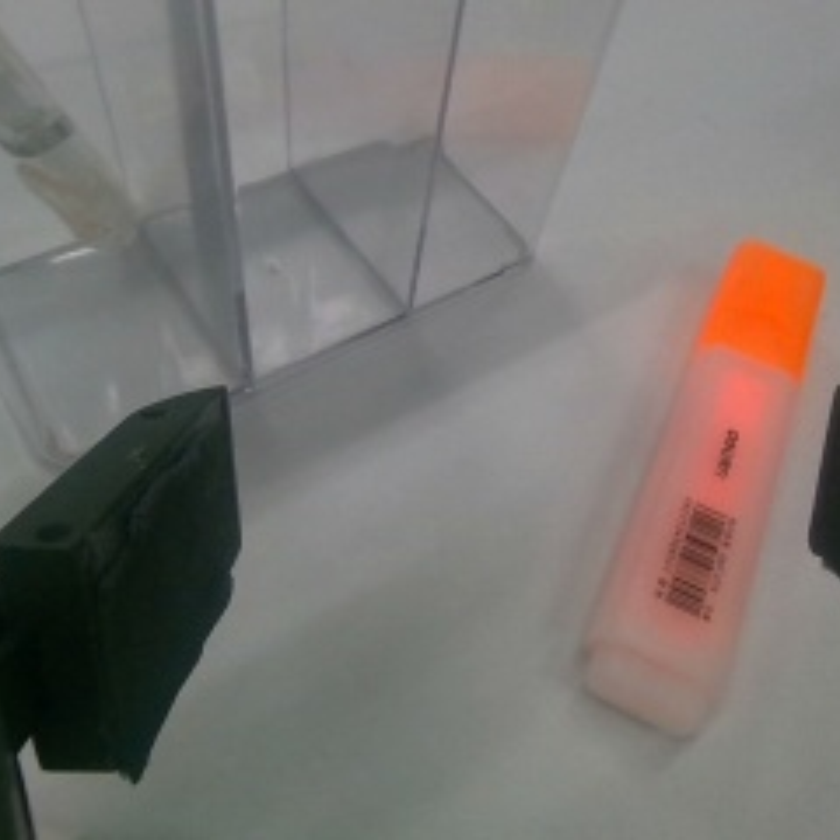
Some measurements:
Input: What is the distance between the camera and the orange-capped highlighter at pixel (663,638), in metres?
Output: 0.133 metres from the camera.
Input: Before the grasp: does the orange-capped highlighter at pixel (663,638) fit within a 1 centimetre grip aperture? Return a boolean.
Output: false
